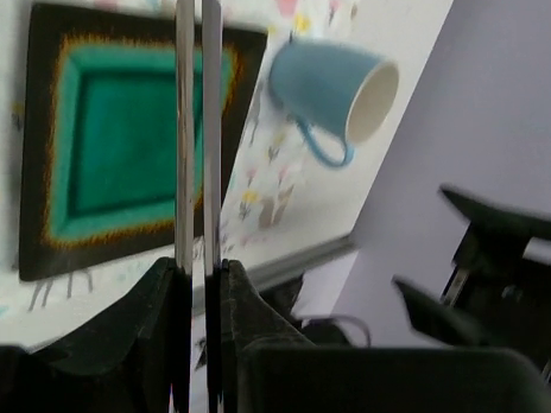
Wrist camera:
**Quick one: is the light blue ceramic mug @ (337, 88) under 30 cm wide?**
yes

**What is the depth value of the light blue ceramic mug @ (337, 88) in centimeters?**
41.0 cm

